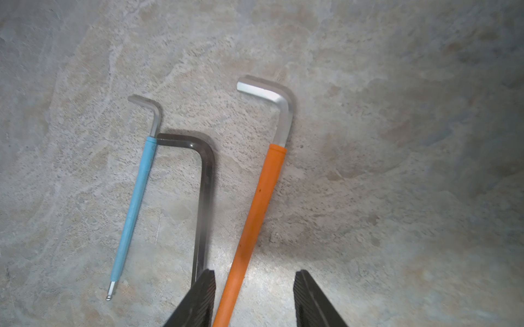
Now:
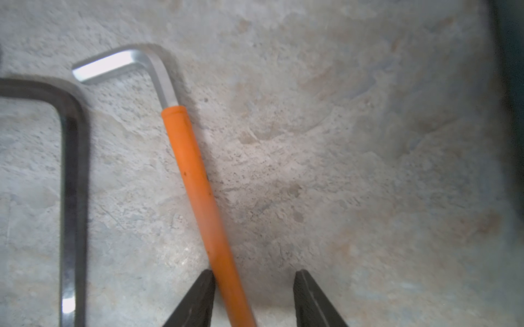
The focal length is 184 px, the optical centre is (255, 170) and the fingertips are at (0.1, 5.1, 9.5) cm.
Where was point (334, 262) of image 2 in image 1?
[408, 283]
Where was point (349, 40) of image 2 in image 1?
[426, 98]
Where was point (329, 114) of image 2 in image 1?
[406, 158]
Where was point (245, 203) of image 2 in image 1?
[329, 227]
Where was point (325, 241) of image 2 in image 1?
[400, 264]
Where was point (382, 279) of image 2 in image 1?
[456, 305]
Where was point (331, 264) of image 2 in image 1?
[404, 284]
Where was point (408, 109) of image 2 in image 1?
[485, 155]
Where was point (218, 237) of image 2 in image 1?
[305, 252]
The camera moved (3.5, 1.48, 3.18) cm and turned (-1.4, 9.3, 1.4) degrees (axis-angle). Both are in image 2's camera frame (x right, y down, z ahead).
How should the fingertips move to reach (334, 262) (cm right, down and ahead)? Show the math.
Same point in image 1: (408, 283)
Lens distortion: small
Corrected for the turn = (408, 283) rotated by (1.4, -9.3, -1.4) degrees = (364, 262)
Disparity in x = 364 − 334 = 30 px
Pixels from centre = 364 − 255 = 109 px
Depth = (focal length × move right − pixels from centre × move ahead) ÷ disparity = (184 × 3.5 − 109 × 3.18) ÷ 30 = (644 − 346.62) ÷ 30 = 297.38 ÷ 30 = 9.9 cm
Right of the camera ≈ 4.3 cm
Down from the camera ≈ 4.6 cm
From the fingertips = (right, down, depth) − fingertips = (4.3, 4.6, 9.9) − (0.1, 5.1, 9.5) = (4.2, -0.5, 0.4) cm
Between the fingers? maybe
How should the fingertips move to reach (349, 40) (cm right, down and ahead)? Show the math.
Same point in image 1: (426, 98)
Lens distortion: small
Corrected for the turn = (426, 98) rotated by (1.4, -9.3, -1.4) degrees = (377, 98)
Disparity in y = 98 − 40 = 58 px
Pixels from centre = 98 − 170 = -72 px
Depth = (focal length × move down − pixels from centre × move ahead) ÷ disparity = (184 × 1.48 − (-72) × 3.18) ÷ 58 = (272.32 − (-228.96)) ÷ 58 = 501.28 ÷ 58 = 8.6 cm
Right of the camera ≈ 4.4 cm
Down from the camera ≈ -5.7 cm
From the fingertips = (right, down, depth) − fingertips = (4.4, -5.7, 8.6) − (0.1, 5.1, 9.5) = (4.3, -10.8, -0.9) cm
Between the fingers? no
